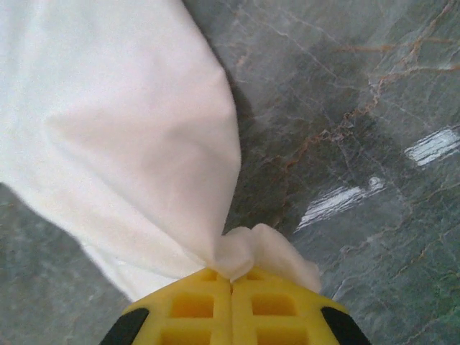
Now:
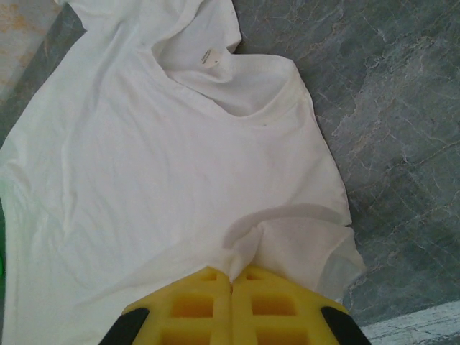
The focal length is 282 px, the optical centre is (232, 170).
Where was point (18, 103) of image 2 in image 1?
out of view
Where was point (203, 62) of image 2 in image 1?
out of view
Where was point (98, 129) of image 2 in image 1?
out of view
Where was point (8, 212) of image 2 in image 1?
out of view
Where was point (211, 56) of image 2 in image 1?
out of view
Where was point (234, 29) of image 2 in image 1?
out of view
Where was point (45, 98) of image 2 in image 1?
out of view
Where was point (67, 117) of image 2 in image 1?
out of view
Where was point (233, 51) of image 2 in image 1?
out of view
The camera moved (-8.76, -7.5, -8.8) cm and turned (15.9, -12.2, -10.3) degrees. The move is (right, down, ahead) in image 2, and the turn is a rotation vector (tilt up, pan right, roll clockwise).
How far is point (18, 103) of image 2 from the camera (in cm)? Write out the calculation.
Same point in image 1: out of view, so can't triangulate
Depth ≈ 52.9 cm
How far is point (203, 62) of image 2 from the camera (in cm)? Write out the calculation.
Same point in image 1: out of view, so can't triangulate
Depth ≈ 30.8 cm
